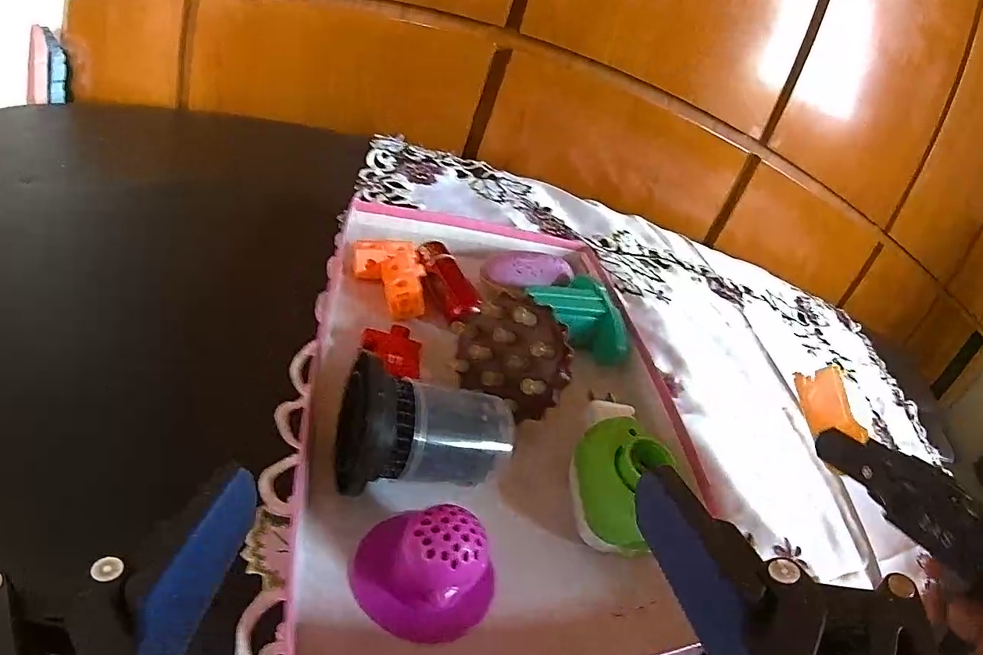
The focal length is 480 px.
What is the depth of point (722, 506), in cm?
23.5
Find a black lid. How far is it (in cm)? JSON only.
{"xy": [369, 427], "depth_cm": 16.5}
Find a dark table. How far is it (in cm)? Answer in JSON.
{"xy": [57, 291], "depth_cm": 23.0}
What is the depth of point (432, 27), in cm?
46.7
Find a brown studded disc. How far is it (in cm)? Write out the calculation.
Position in the image: (515, 354)
Edges: (465, 321), (566, 386)
Span in pixels = sqrt((566 - 465)^2 + (386 - 321)^2) = 120 px
True span: about 5.8 cm
Distance from the camera = focal length * true span / span in pixels = 480 * 5.8 / 120 = 23.2 cm
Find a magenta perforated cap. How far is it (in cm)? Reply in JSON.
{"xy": [423, 569], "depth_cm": 14.1}
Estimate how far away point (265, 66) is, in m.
0.488
